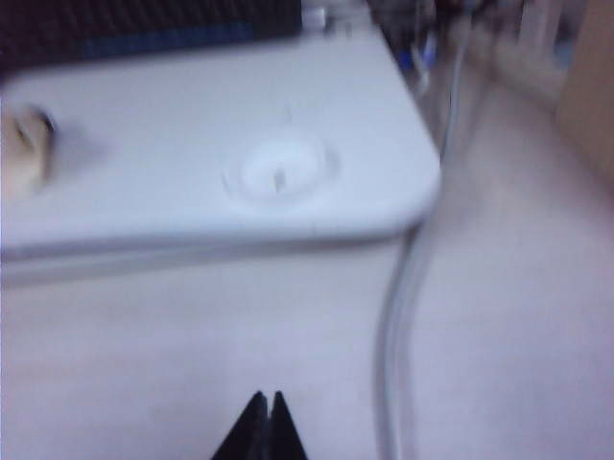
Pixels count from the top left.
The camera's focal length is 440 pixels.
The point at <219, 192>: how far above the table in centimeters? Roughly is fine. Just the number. 6
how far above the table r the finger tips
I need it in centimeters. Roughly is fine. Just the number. 14
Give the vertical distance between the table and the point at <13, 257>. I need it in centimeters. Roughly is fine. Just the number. 3
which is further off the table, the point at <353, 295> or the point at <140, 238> point at <140, 238>
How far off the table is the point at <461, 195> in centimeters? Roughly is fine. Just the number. 0
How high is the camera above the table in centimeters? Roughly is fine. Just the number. 23
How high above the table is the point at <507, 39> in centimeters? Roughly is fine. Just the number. 4
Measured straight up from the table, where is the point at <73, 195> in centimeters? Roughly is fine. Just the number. 6
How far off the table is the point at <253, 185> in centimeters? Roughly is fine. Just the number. 6
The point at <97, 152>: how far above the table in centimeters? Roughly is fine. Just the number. 6
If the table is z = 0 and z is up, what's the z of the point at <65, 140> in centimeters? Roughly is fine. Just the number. 6
